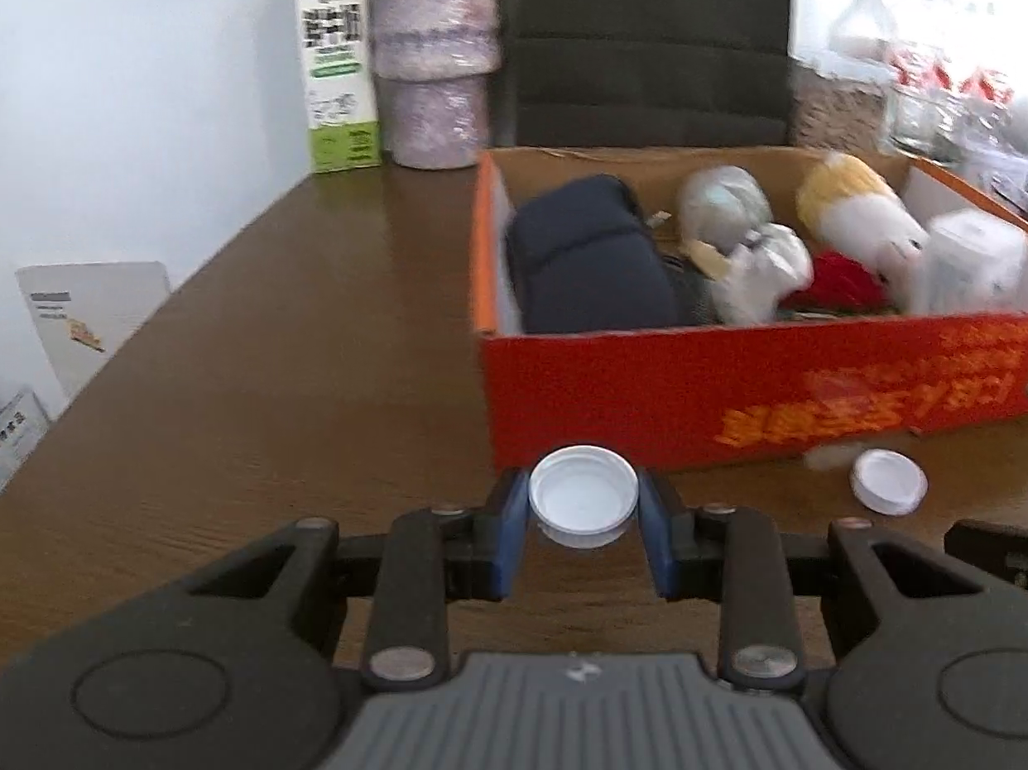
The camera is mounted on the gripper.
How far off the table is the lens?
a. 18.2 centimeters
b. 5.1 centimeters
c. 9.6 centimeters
a.
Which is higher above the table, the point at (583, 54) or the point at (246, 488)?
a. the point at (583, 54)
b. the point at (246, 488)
a.
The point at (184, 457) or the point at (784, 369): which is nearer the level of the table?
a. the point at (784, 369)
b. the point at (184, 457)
b.
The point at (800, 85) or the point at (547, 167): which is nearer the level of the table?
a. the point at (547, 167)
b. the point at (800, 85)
a.
